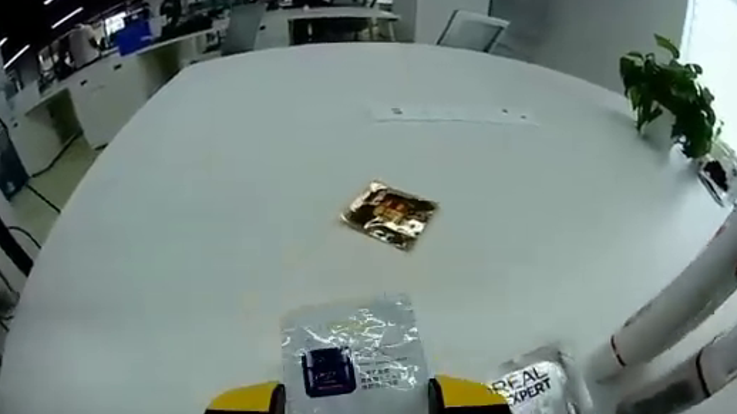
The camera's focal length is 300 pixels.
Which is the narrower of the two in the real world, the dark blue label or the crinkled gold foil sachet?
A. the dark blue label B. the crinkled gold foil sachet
A.
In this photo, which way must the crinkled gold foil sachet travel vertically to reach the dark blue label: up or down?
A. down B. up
A.
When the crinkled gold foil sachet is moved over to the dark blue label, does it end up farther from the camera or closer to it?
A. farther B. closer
B.
